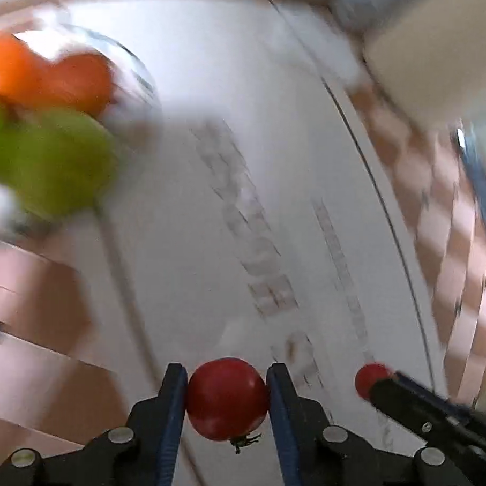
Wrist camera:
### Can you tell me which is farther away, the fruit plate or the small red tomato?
The fruit plate

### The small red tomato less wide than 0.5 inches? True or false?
False

